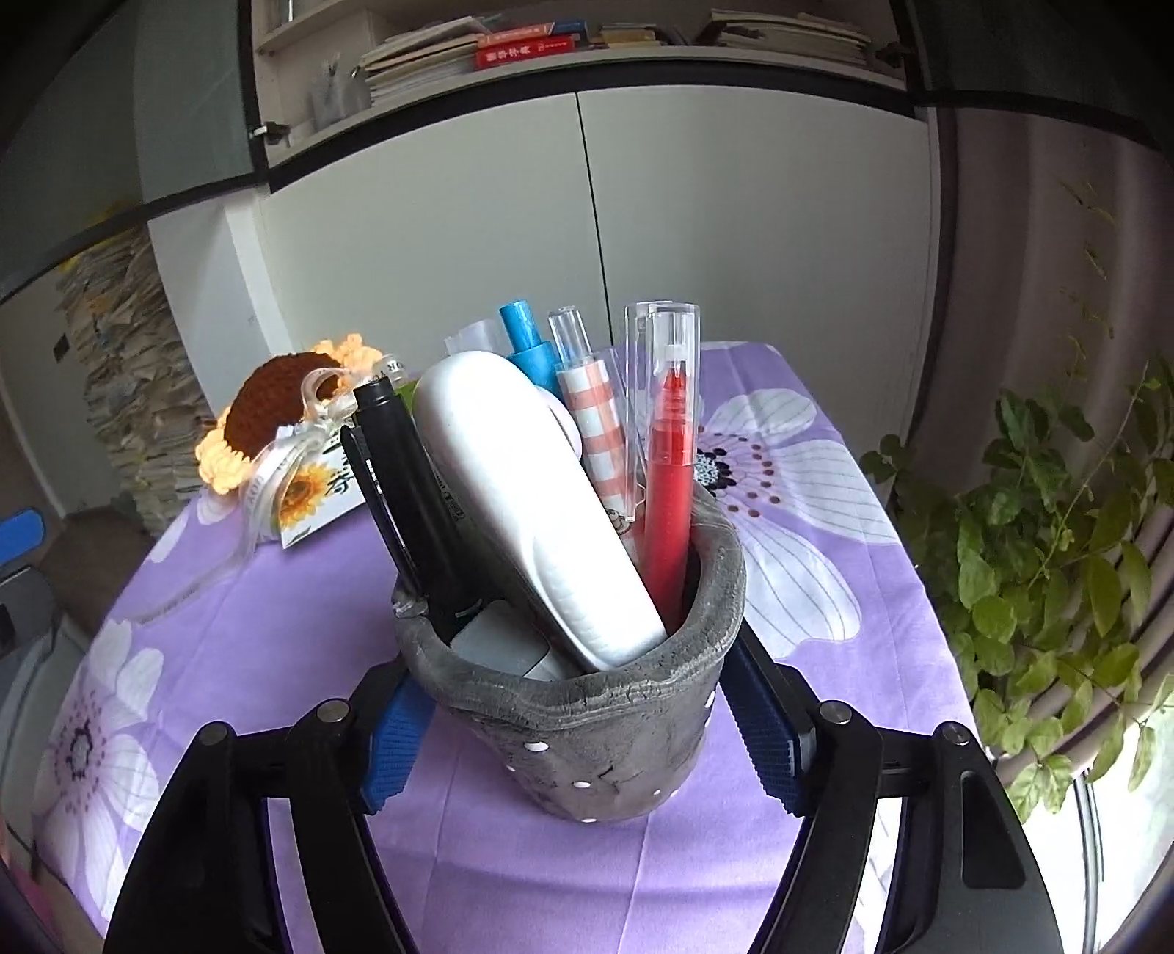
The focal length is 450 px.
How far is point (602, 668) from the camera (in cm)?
7.3
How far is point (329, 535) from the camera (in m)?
0.261
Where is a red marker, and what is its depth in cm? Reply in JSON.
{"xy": [669, 469], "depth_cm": 8.6}
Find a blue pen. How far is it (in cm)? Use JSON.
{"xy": [524, 340], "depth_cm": 8.8}
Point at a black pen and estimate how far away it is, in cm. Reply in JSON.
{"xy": [411, 500], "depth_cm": 7.8}
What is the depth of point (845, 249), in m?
0.496
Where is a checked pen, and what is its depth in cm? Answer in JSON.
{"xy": [597, 434], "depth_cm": 8.8}
